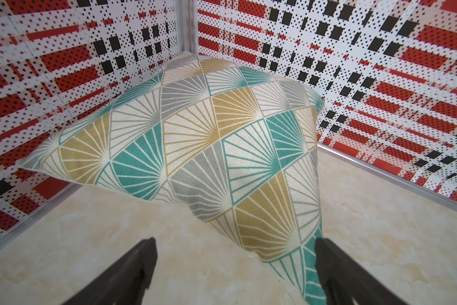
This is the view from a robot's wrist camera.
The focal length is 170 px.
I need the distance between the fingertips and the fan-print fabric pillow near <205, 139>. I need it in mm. 134
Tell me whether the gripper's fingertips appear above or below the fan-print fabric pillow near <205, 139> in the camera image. below
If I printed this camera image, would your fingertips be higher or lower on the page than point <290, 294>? higher
